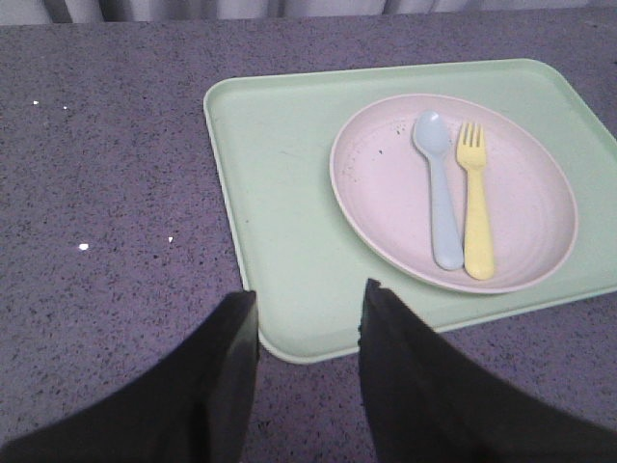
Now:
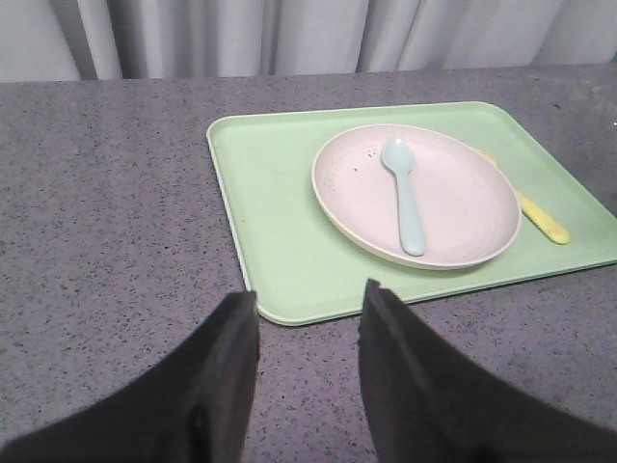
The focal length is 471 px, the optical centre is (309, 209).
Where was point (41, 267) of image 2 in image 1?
[6, 284]
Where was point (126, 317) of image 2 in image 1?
[108, 351]
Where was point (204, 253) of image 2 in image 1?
[201, 263]
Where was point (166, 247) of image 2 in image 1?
[155, 256]
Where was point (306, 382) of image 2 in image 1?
[318, 434]
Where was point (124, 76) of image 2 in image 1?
[104, 18]
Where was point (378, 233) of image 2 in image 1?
[405, 239]
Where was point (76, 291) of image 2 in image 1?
[48, 316]
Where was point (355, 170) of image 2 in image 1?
[380, 152]
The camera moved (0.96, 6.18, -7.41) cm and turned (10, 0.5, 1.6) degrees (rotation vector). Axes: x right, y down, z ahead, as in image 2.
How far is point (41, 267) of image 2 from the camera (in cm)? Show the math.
Same point in image 1: (6, 284)
Lens distortion: small
Without the rotation = (6, 284) rotated by (-10, -0.5, -1.6) degrees = (-11, 381)
Shift in y = 381 - 267 = 114 px
Pixels from centre = 381 - 209 = 172 px
Depth = (focal length · move down - pixels from centre · move ahead) / shift = (471 · 6.18 - 172 · (-7.41)) / 114 = (2910.78 - (-1274.52)) / 114 = 4185.3 / 114 = 36.7 cm
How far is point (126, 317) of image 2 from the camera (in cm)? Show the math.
Same point in image 1: (108, 351)
Lens distortion: small
Without the rotation = (108, 351) rotated by (-10, -0.5, -1.6) degrees = (94, 454)
Shift in y = 454 - 317 = 137 px
Pixels from centre = 454 - 209 = 245 px
Depth = (focal length · move down - pixels from centre · move ahead) / shift = (471 · 6.18 - 245 · (-7.41)) / 137 = (2910.78 - (-1815.45)) / 137 = 4726.23 / 137 = 34.5 cm
